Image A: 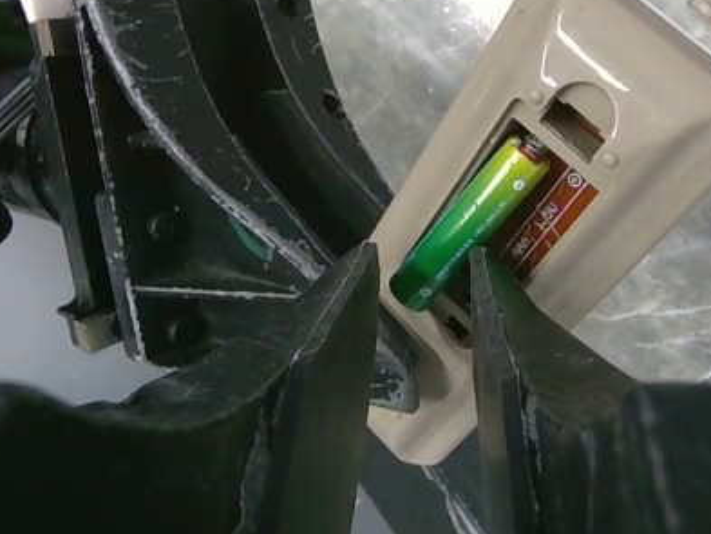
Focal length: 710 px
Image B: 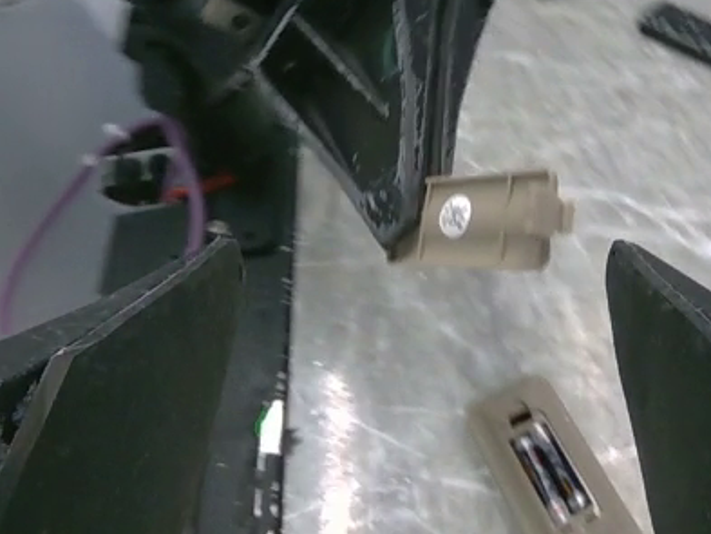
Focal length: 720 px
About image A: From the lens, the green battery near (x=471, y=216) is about 5.6 in away.
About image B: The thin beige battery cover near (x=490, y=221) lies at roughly 6.8 in from the camera.
